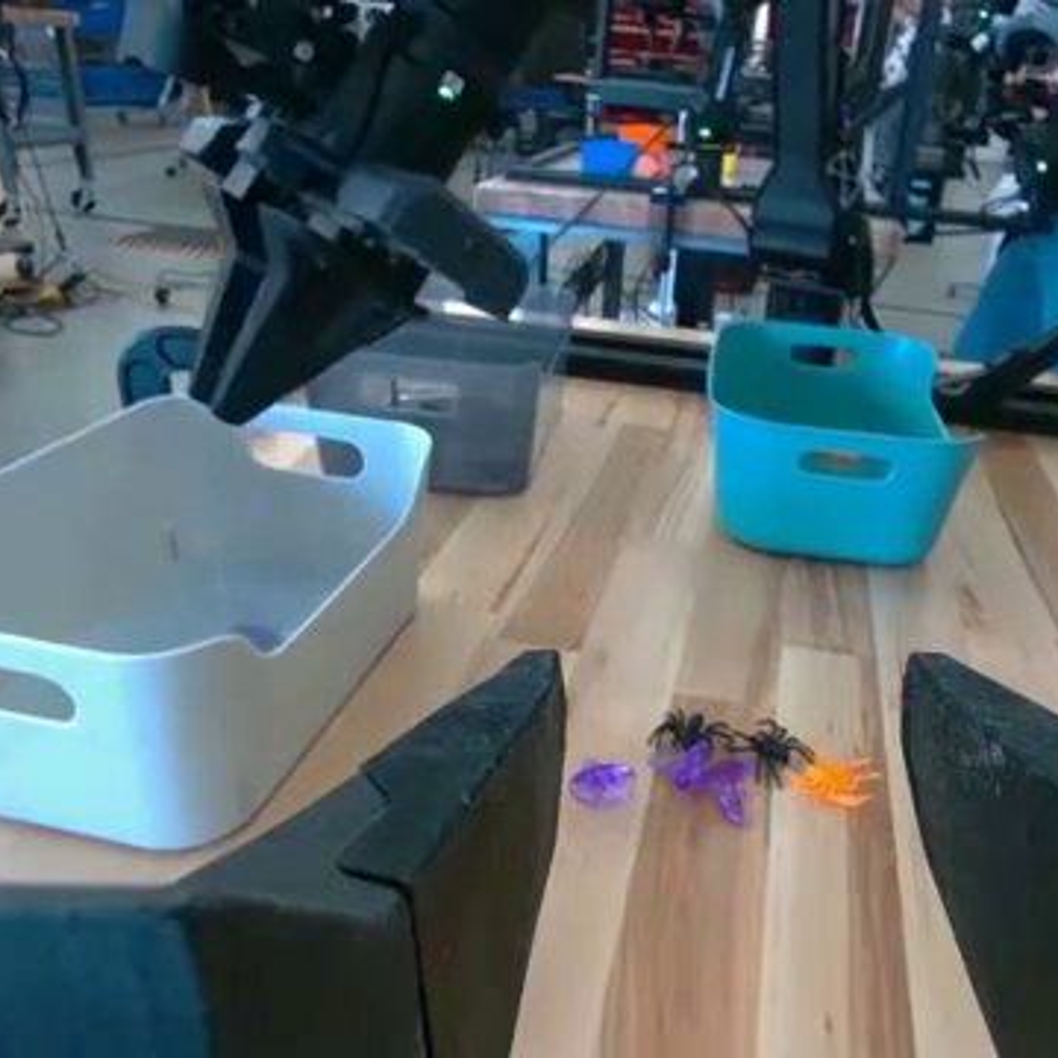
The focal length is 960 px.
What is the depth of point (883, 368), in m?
0.647
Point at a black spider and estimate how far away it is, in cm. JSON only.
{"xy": [771, 745], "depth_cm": 37.3}
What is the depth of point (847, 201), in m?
0.658
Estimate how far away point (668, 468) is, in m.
0.616
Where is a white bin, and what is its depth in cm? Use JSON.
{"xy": [110, 627], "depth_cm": 40.6}
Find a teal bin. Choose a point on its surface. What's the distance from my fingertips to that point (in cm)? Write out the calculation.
Where the fingertips would meet: pixel (745, 704), depth ~ 11.0 cm
Teal bin: pixel (841, 512), depth ~ 49.2 cm
Ahead = object depth - fingertip depth = 49.2 - 11.0 = 38.2 cm
Right of the fingertips ~ 8.5 cm
Down from the fingertips ~ -3.2 cm
Total distance = sqrt(ahead**2 + right**2 + down**2) = sqrt(38.2**2 + 8.5**2 + (-3.2)**2) = 39.3 cm
